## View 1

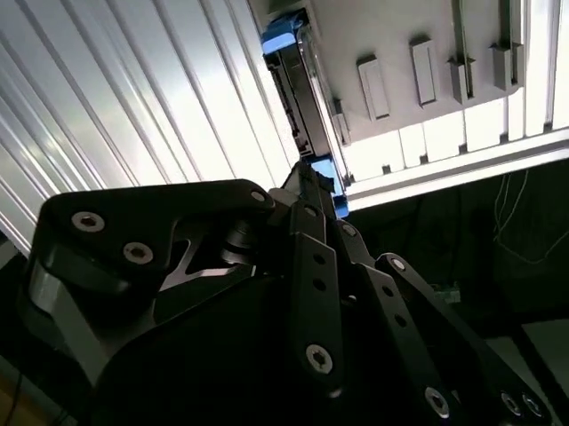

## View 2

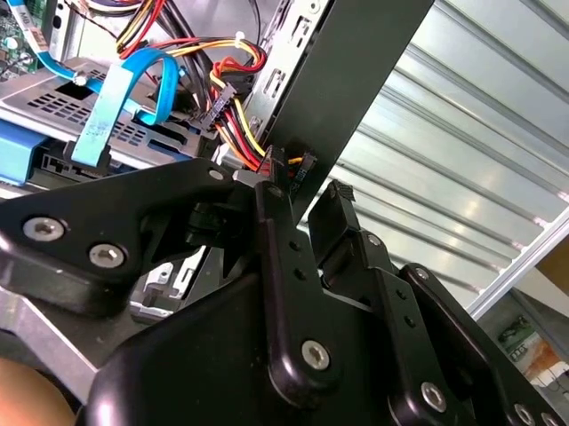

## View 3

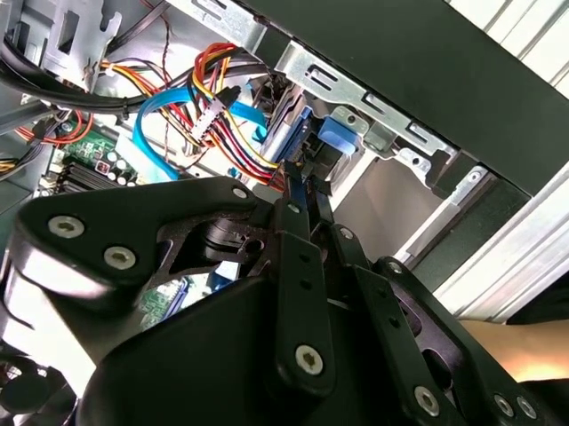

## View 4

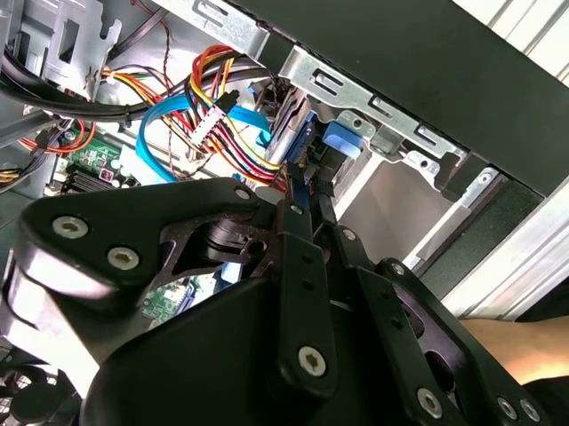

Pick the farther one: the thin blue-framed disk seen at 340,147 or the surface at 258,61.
the thin blue-framed disk seen at 340,147
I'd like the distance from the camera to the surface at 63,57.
22.9 cm
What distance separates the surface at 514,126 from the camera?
13.4 cm
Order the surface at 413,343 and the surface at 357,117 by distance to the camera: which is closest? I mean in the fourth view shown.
the surface at 413,343
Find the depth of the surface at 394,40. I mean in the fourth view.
12.0 cm
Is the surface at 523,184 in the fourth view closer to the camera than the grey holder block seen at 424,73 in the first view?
yes
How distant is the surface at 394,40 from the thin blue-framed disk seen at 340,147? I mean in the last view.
4.7 cm
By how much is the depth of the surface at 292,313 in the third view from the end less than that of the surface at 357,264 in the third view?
4.0 cm
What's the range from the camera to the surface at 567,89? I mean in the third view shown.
29.7 cm
